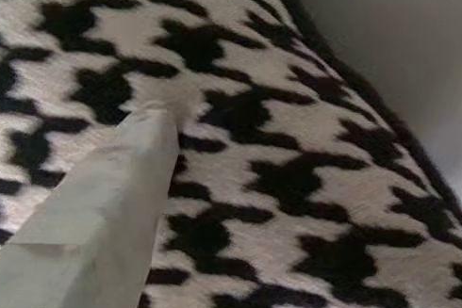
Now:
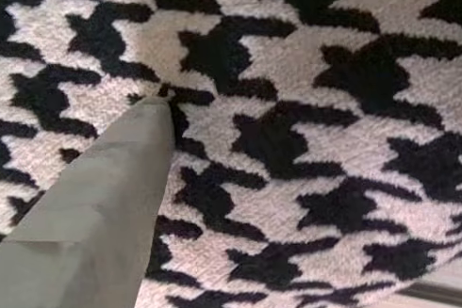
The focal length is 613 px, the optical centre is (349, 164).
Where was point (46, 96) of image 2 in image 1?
moved
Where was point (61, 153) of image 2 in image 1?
out of view
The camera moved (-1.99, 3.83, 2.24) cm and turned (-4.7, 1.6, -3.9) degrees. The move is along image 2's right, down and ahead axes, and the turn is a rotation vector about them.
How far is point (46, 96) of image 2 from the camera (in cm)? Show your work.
Match in image 1: it moved, so can't triangulate
Estimated depth ≈ 14.6 cm
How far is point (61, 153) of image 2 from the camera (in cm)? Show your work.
Match in image 1: out of view, so can't triangulate
Estimated depth ≈ 14.8 cm
